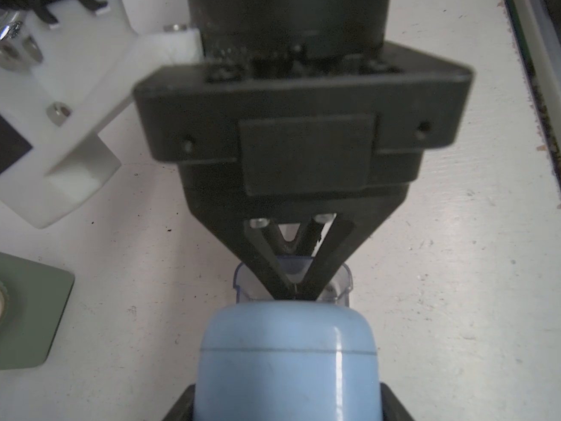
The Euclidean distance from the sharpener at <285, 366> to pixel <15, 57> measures 4.3 inches.
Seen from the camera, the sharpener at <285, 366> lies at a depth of 2.8 inches.
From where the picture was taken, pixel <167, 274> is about 7.1 inches away.
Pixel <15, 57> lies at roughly 3.2 inches from the camera.
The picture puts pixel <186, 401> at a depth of 3.1 inches.
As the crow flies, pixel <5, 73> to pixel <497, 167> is 8.7 inches.
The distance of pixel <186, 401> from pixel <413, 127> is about 3.5 inches.
